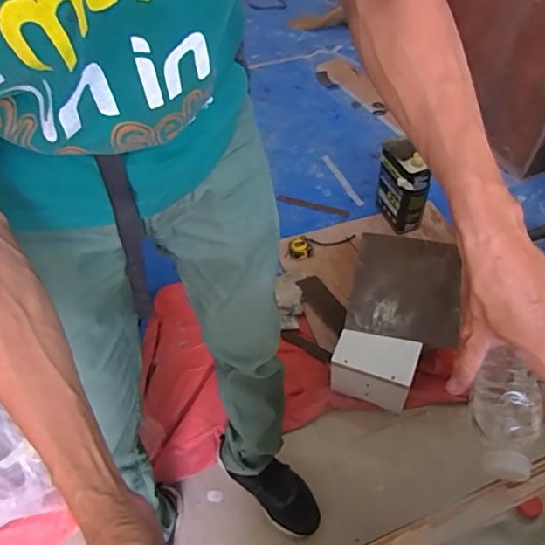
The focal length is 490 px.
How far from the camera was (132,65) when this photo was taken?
31.0 centimetres

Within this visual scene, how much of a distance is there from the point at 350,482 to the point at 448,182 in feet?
2.907

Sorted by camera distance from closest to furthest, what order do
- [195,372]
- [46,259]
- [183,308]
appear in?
[46,259] → [195,372] → [183,308]

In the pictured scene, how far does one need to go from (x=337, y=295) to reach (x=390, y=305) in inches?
9.35

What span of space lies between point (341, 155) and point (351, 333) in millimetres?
915

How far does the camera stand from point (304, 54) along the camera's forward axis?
2.372 metres

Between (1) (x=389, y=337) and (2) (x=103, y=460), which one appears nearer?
(2) (x=103, y=460)

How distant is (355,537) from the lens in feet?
3.248

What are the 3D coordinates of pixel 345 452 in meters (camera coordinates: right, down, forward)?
(0.170, 0.420, 1.108)

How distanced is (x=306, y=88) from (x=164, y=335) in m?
1.401

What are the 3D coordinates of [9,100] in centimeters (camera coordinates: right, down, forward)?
(-18.8, -12.2, 36.6)

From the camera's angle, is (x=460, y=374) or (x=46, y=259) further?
(x=46, y=259)

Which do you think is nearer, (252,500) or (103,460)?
(103,460)

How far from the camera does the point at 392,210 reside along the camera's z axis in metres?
1.507

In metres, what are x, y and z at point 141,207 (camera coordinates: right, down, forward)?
(-0.126, -0.062, 0.484)

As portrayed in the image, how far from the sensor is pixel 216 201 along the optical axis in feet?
1.777

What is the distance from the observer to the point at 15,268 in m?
0.396

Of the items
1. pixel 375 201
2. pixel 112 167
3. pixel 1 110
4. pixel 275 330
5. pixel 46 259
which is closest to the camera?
pixel 1 110

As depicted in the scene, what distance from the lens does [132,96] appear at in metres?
0.335

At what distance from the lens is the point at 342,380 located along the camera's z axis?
113.7 cm

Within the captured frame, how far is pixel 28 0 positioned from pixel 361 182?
157.0 centimetres

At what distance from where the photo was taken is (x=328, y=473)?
3.526ft

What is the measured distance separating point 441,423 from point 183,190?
0.904 m
